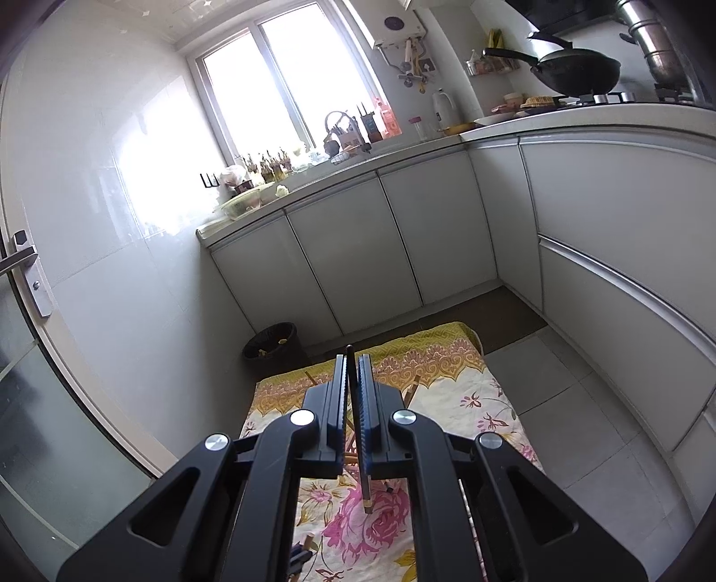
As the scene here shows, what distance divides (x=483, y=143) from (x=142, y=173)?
4.218 ft

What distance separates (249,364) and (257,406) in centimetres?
37.0

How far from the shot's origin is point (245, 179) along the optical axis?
1504 mm

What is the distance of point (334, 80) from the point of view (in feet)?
4.444

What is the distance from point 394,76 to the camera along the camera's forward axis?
4.042ft

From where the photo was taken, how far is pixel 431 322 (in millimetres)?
1274

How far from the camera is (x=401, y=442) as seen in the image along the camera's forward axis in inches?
2.79

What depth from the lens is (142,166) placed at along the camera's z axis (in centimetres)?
75.5

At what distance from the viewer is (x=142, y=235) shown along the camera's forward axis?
717mm

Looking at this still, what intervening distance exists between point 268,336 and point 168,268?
21.70 inches

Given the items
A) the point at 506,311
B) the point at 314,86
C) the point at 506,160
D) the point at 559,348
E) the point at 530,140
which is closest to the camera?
the point at 530,140

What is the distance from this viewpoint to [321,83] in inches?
53.59

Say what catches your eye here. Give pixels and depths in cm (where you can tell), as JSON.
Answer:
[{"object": "black waste bin", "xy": [275, 345]}, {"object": "cloth", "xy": [452, 394], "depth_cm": 51.1}, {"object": "black chopstick", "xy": [362, 487]}, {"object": "handle", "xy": [26, 269]}]

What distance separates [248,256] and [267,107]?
1.095m

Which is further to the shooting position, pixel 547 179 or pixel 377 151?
pixel 377 151

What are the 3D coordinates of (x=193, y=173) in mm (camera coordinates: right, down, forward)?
(-814, -626, 1138)

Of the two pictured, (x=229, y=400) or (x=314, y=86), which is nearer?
(x=229, y=400)

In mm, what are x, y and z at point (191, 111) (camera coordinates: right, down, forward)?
(-1004, -1154, 1208)
